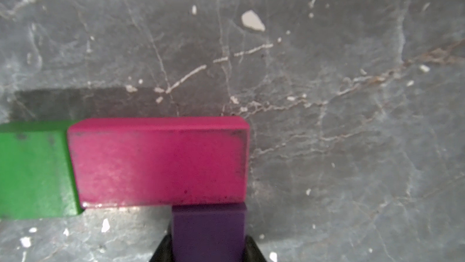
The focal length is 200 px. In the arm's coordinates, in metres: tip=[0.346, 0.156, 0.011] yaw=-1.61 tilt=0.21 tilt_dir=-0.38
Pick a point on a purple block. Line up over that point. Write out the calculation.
Purple block: pixel (207, 227)
Spot straight below the gripper: (211, 244)
Offset right in the image ≈ -0.003 m
Offset up in the image ≈ 0.021 m
Image right, in the arm's axes = (cos(yaw), sin(yaw)) = (cos(-1.61), sin(-1.61)) = (-0.039, -0.999)
Image up, in the arm's axes = (-sin(yaw), cos(yaw)) = (0.999, -0.039)
Move = offset right · image right + offset up · image up = -0.003 · (-0.039, -0.999) + 0.021 · (0.999, -0.039) = (0.021, 0.002) m
New position = tip + move = (0.346, 0.156) + (0.021, 0.002) = (0.367, 0.158) m
Length of the move = √(0.021² + 0.002²) = 0.021 m
Lined up to begin with (within 0.02 m)? 0.021 ≥ 0.02, so no
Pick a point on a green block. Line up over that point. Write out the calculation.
Green block: pixel (22, 150)
Spot straight below the gripper: (211, 244)
Offset right in the image ≈ -0.063 m
Offset up in the image ≈ 0.052 m
Image right, in the arm's axes = (cos(yaw), sin(yaw)) = (cos(-1.61), sin(-1.61)) = (-0.039, -0.999)
Image up, in the arm's axes = (-sin(yaw), cos(yaw)) = (0.999, -0.039)
Move = offset right · image right + offset up · image up = -0.063 · (-0.039, -0.999) + 0.052 · (0.999, -0.039) = (0.054, 0.061) m
New position = tip + move = (0.346, 0.156) + (0.054, 0.061) = (0.400, 0.217) m
Length of the move = √(0.054² + 0.061²) = 0.081 m
Lined up to begin with (within 0.02 m)? 0.081 ≥ 0.02, so no
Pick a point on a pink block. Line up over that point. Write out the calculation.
Pink block: pixel (176, 160)
Spot straight below the gripper: (211, 244)
Offset right in the image ≈ -0.014 m
Offset up in the image ≈ 0.047 m
Image right, in the arm's axes = (cos(yaw), sin(yaw)) = (cos(-1.61), sin(-1.61)) = (-0.039, -0.999)
Image up, in the arm's axes = (-sin(yaw), cos(yaw)) = (0.999, -0.039)
Move = offset right · image right + offset up · image up = -0.014 · (-0.039, -0.999) + 0.047 · (0.999, -0.039) = (0.047, 0.012) m
New position = tip + move = (0.346, 0.156) + (0.047, 0.012) = (0.393, 0.168) m
Length of the move = √(0.047² + 0.012²) = 0.049 m
Lined up to begin with (within 0.02 m)? 0.049 ≥ 0.02, so no
